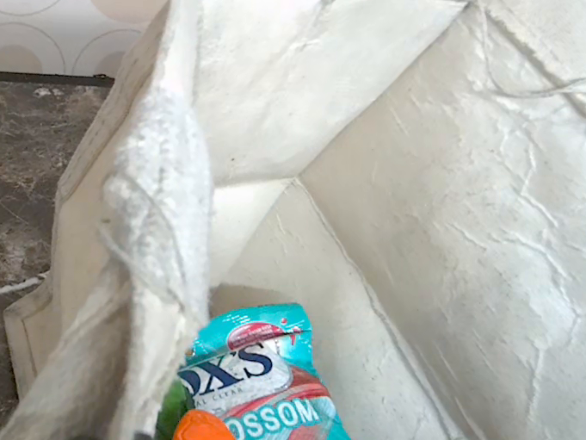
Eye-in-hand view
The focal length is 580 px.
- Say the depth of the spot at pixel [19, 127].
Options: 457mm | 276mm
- 457mm
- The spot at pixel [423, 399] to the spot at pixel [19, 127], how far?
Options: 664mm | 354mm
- 354mm
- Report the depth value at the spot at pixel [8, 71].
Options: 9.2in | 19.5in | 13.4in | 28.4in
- 19.5in
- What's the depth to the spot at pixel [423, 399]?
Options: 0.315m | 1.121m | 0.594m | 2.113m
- 0.315m
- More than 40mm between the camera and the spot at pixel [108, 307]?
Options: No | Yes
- Yes
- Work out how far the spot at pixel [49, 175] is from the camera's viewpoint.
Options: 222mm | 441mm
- 441mm
